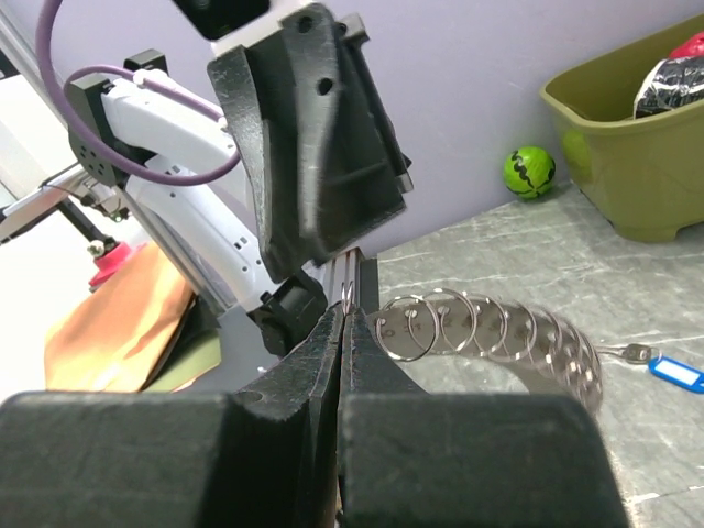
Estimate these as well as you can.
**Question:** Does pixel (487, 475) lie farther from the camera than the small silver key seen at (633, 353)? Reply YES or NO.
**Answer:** NO

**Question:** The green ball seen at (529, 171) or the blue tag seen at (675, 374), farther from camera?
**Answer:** The green ball is further.

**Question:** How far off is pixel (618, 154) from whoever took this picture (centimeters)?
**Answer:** Around 46.5 cm.

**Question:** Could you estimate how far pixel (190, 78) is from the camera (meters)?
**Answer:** That's 0.655 m.

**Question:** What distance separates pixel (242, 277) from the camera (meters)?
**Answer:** Close to 0.484 m.

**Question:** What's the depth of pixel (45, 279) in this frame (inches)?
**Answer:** Around 76.3 in.

